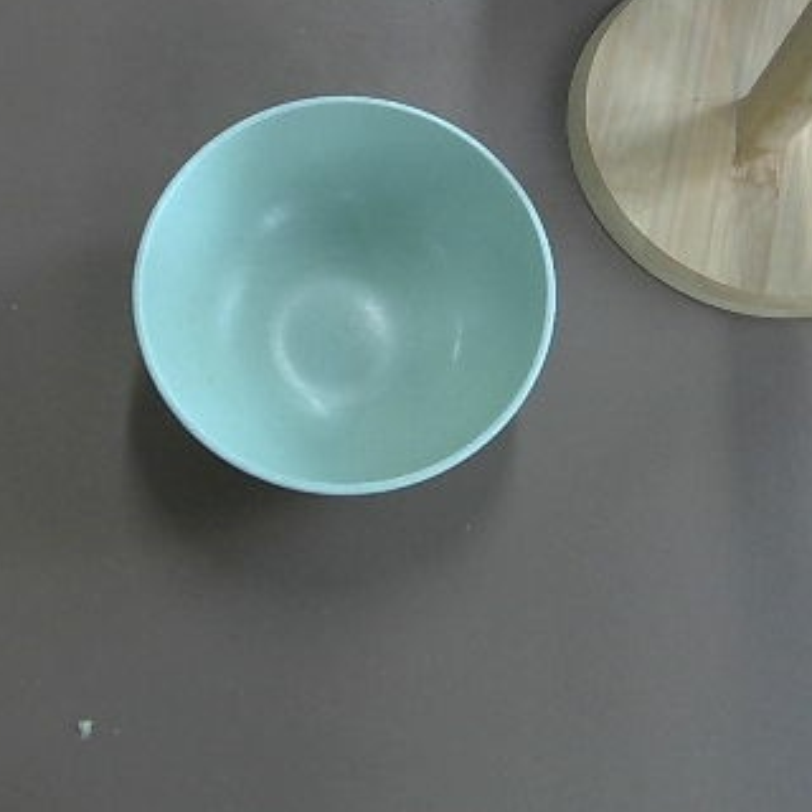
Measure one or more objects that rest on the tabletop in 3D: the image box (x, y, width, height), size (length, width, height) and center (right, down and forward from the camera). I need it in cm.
- light green bowl: [132, 96, 424, 399], [12.9, 12.7, 5.5], [-2.1, -3.3, 39.7] cm

